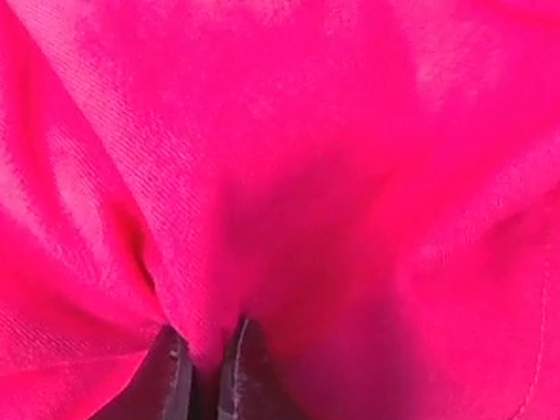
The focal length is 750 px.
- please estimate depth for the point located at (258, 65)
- 12.9 cm.
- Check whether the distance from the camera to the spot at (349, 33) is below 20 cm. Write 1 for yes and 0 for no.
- 1
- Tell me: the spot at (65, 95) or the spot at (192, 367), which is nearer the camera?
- The spot at (192, 367).
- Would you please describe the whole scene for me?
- Bright pink fabric fills nearly the whole view, with folds and creases running across it. Two dark gripper tips come in from the bottom edge, and the fabric bunches up around them. A line of stitching can be seen near the right edge.
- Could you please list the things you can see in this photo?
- A bright pink piece of fabric and the dark tips of a gripper are in view.
